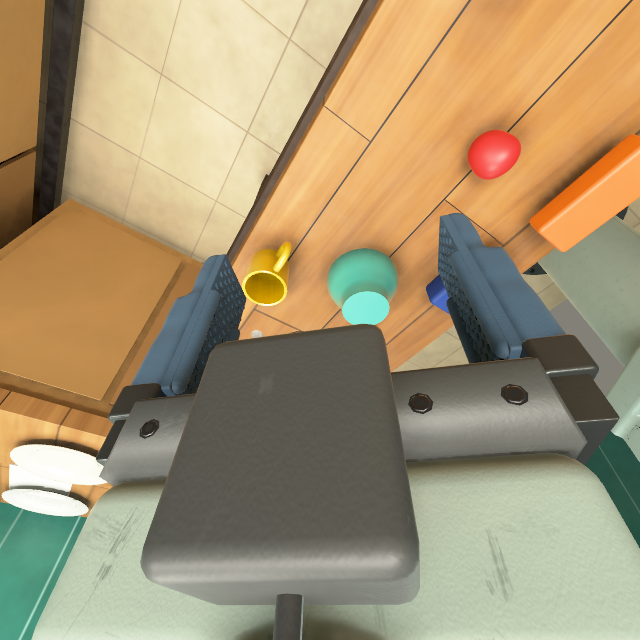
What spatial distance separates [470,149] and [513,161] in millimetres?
50

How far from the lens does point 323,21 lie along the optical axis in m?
0.969

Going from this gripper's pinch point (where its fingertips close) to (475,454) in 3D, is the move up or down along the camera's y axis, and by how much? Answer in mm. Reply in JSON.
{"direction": "down", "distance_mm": 51}

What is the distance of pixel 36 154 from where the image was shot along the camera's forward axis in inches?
48.67

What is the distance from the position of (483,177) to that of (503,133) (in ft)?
0.155

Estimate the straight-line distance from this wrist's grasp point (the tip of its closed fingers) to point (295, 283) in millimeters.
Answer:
412

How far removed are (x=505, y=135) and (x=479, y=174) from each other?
45mm

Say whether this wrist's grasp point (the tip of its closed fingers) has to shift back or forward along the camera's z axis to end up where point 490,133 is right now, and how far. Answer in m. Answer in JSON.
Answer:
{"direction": "forward", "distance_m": 0.223}

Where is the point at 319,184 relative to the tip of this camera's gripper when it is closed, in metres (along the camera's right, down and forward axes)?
(-0.007, -0.155, 0.293)

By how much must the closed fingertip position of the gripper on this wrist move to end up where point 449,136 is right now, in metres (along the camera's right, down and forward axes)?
(0.152, -0.196, 0.250)

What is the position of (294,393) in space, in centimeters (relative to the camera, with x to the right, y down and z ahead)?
(-0.4, 1.1, 4.9)

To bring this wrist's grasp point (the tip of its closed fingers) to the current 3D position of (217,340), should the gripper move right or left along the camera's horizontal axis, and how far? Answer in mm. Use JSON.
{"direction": "left", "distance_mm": 47}

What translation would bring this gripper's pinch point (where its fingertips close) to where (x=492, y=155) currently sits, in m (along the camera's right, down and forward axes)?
(0.189, -0.159, 0.221)

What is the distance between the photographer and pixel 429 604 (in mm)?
45

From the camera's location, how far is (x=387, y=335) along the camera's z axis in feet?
2.117

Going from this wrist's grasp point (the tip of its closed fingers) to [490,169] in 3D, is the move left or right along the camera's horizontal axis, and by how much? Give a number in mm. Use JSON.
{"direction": "right", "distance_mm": 191}

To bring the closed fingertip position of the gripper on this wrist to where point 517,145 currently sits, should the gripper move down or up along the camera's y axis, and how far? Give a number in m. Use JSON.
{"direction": "up", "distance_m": 0.167}

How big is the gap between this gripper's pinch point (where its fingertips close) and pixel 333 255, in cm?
37.6

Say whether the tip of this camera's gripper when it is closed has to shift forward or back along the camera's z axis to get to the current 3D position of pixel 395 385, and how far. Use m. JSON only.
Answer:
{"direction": "back", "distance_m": 0.084}

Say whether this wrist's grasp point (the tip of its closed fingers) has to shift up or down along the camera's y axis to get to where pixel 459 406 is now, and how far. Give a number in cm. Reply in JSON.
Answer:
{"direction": "down", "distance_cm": 4.4}
